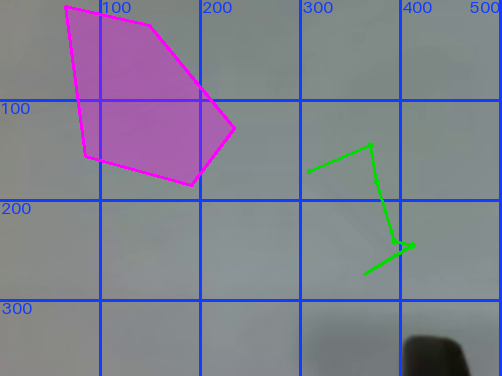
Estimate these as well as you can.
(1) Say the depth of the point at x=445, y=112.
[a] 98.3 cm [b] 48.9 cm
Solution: b
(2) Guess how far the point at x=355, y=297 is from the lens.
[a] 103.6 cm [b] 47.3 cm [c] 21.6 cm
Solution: b
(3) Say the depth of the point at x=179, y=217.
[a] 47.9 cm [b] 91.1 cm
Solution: a
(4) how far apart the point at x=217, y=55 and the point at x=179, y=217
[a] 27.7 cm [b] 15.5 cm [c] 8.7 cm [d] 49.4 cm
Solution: c
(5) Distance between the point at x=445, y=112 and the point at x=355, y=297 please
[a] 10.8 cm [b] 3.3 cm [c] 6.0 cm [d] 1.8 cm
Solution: a
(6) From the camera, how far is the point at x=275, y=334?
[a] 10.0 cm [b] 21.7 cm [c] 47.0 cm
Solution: c
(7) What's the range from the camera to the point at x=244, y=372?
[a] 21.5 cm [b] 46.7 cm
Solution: b
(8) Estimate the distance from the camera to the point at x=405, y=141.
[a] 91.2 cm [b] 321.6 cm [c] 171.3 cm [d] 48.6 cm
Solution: d
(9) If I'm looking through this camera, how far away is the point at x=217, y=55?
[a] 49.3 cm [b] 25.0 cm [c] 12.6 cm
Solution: a
